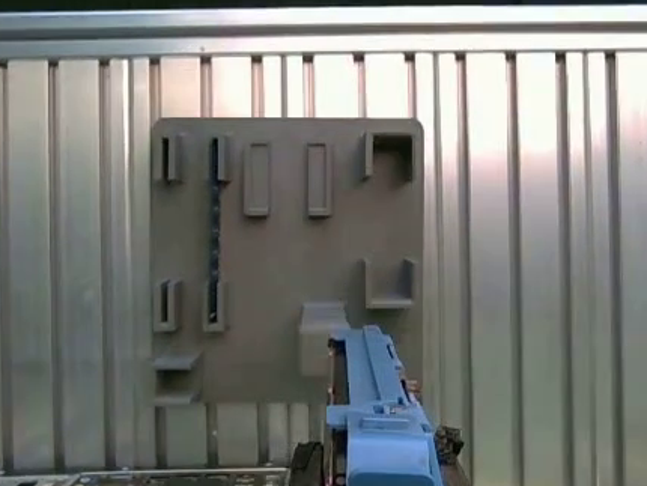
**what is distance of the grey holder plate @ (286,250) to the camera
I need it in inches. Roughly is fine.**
It's roughly 18 in from the lens.

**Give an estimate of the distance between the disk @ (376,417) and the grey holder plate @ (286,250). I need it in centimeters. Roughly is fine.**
Straight line: 32 cm.

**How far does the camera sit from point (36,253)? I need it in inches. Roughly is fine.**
Point (36,253) sits about 18 in away.

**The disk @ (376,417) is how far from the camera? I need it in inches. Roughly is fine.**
About 6 in from the camera.

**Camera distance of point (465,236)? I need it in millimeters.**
460 mm from the camera.

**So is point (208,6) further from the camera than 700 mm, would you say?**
yes

